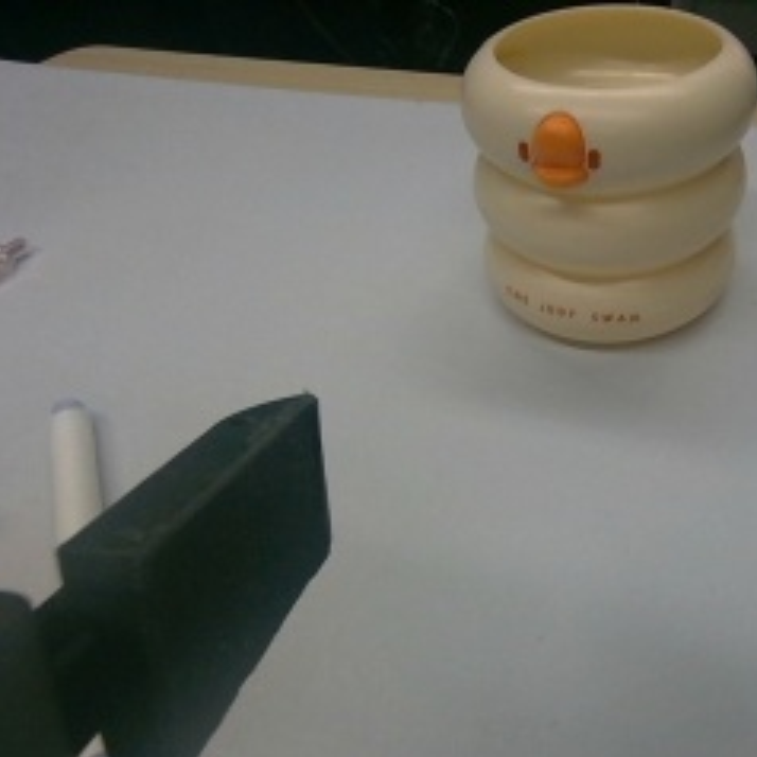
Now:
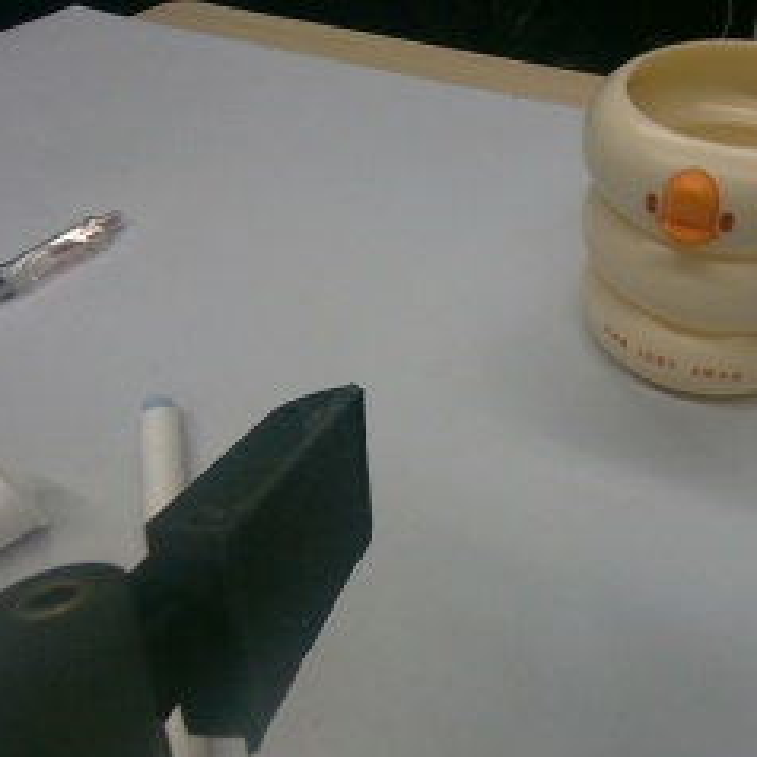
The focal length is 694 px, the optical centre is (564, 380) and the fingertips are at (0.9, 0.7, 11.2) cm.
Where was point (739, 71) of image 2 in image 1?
[606, 38]
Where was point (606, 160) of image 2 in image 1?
[482, 122]
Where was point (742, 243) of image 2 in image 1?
[614, 179]
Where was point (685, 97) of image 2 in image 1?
[559, 65]
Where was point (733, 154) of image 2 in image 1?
[593, 95]
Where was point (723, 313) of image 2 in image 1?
[612, 255]
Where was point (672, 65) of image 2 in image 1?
[540, 34]
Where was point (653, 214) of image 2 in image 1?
[527, 162]
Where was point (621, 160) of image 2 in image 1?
[494, 118]
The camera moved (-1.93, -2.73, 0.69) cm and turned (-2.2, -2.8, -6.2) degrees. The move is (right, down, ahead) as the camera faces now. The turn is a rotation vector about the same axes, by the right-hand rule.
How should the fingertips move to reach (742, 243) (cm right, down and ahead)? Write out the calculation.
In image 1: (614, 179)
Lens distortion: small
Corrected for the turn = (614, 179) rotated by (2.2, 2.8, 6.2) degrees = (672, 157)
Parallax in y = 157 − 243 = -86 px
Pixels from centre = 157 − 380 = -223 px
Depth = (focal length × move down − pixels from centre × move ahead) / parallax = (694 × (-2.73) − (-223) × 0.69) / (-86) = (-1894.62 − (-153.87)) / (-86) = -1740.75 / (-86) = 20.2 cm
Right of the camera = (x − centre x) × depth / focal length = (742 − 564) × 20.2 / 694 = 5.2 cm
Down from the camera = (y − centre y) × depth / focal length = (243 − 380) × 20.2 / 694 = -4.0 cm
From the fingertips = (right, down, depth) − fingertips = (5.2, -4.0, 20.2) − (0.9, 0.7, 11.2) = (4.3, -4.7, 9.0) cm
Between the fingers? no
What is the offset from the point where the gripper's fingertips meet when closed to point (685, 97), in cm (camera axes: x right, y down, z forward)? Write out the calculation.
In image 1: (559, 65)
Lens distortion: small
Corrected for the turn = (559, 65) rotated by (2.2, 2.8, 6.2) degrees = (629, 35)
Parallax in y = 35 − 97 = -62 px
Pixels from centre = 35 − 380 = -345 px
Depth = (focal length × move down − pixels from centre × move ahead) / parallax = (694 × (-2.73) − (-345) × 0.69) / (-62) = (-1894.62 − (-238.05)) / (-62) = -1656.57 / (-62) = 26.7 cm
Right of the camera = (x − centre x) × depth / focal length = (685 − 564) × 26.7 / 694 = 4.7 cm
Down from the camera = (y − centre y) × depth / focal length = (97 − 380) × 26.7 / 694 = -10.9 cm
From the fingertips = (right, down, depth) − fingertips = (4.7, -10.9, 26.7) − (0.9, 0.7, 11.2) = (3.8, -11.6, 15.5) cm
Between the fingers? no
